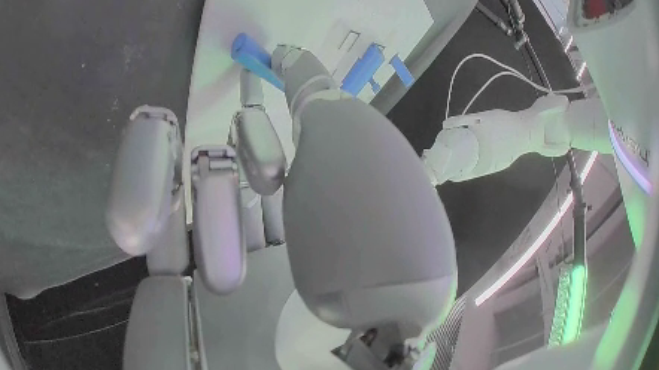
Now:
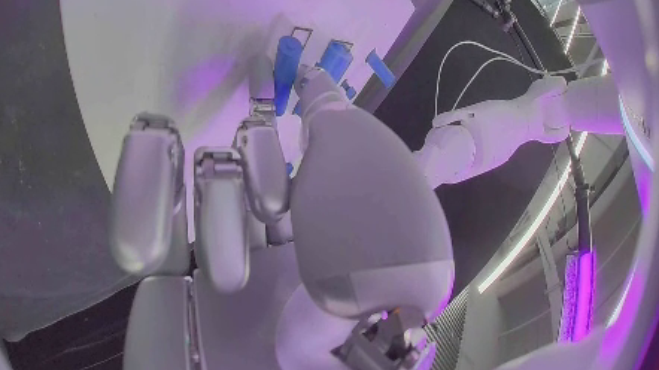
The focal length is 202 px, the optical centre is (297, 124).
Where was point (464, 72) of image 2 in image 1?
[476, 82]
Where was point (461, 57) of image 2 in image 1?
[473, 68]
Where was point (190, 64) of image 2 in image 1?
[279, 47]
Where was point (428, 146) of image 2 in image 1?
[437, 145]
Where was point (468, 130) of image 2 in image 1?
[475, 135]
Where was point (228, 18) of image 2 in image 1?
[310, 19]
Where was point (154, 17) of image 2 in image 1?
[269, 9]
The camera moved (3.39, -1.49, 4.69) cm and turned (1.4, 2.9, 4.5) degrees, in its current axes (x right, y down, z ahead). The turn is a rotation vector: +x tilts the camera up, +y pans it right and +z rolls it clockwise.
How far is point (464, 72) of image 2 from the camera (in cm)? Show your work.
Same point in image 1: (476, 82)
Lens distortion: too large to triangulate
Estimated depth ~ 56.0 cm
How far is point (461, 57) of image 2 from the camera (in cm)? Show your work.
Same point in image 1: (473, 68)
Lens distortion: too large to triangulate
Estimated depth ~ 55.7 cm
